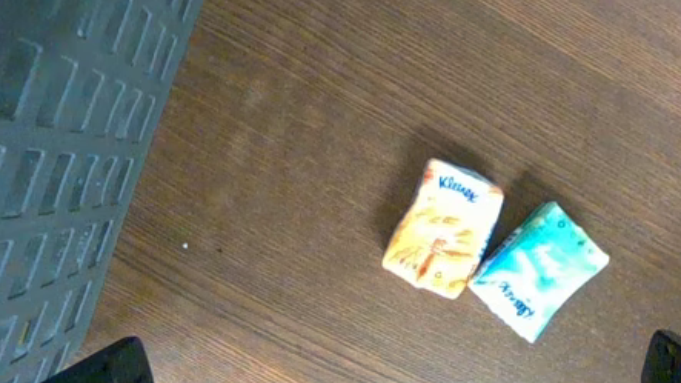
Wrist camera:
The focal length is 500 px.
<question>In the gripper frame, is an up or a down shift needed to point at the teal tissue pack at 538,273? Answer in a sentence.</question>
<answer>In the end effector's frame, pointing straight at the teal tissue pack at 538,273 requires the gripper to move down.</answer>
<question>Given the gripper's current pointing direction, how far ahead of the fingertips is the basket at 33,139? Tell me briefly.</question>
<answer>0.096 m.</answer>
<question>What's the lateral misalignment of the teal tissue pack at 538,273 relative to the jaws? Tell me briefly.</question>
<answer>0.085 m to the right or so.</answer>
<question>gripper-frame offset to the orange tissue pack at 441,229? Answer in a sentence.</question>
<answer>Shift 0.025 m to the right, 0.089 m down and 0.195 m forward.</answer>
